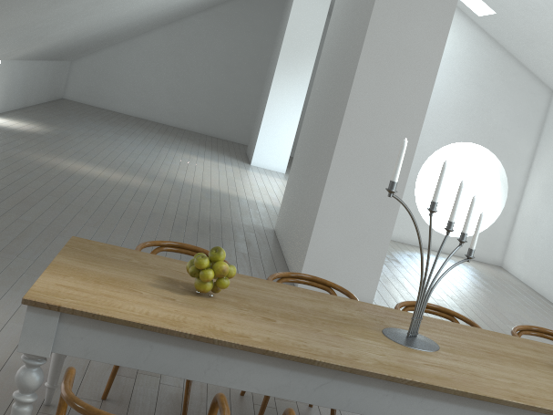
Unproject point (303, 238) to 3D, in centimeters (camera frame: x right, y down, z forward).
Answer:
(26, 29, 750)

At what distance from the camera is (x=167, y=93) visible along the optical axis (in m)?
19.6

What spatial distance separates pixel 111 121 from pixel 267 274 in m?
10.4

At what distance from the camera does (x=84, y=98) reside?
19.5 metres

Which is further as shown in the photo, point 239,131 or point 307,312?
point 239,131

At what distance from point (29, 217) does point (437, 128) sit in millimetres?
5936

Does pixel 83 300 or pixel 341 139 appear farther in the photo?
pixel 341 139

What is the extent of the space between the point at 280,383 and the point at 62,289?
88 cm

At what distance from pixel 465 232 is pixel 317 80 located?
19.1ft

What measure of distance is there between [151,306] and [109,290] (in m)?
0.19

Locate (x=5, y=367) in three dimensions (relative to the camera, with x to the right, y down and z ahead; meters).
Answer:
(-1.37, 0.80, 4.22)

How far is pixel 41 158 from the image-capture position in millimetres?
10542

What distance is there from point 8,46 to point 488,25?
262 inches

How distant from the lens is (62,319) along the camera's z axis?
2.94 m

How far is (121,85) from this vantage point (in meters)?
19.5

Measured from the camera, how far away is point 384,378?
3037 mm

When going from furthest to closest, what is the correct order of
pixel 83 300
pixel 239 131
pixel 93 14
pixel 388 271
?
pixel 239 131
pixel 93 14
pixel 388 271
pixel 83 300

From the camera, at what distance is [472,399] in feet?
10.2

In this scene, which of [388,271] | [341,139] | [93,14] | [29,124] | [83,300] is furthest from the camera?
[29,124]

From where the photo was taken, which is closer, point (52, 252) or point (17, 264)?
point (17, 264)

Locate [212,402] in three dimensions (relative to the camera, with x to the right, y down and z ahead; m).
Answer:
(-0.22, 0.67, 2.81)

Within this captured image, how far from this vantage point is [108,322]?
2.96 m

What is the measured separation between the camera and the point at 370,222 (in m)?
7.15
